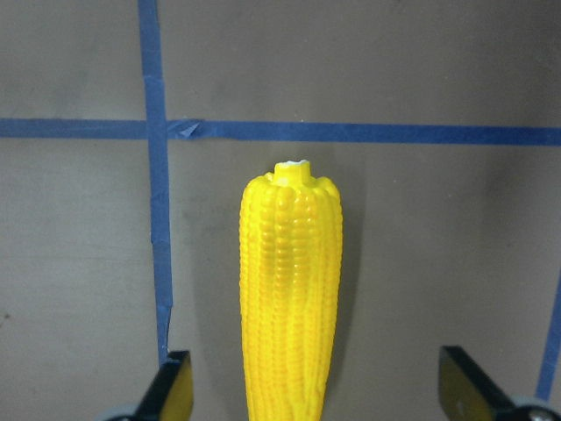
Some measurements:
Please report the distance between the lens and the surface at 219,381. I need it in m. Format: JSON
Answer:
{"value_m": 0.251}
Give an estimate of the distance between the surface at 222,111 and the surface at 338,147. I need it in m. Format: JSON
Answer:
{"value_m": 0.064}
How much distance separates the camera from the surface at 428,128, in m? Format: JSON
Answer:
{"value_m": 0.215}
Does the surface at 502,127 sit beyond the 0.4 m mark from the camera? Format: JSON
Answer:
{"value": false}
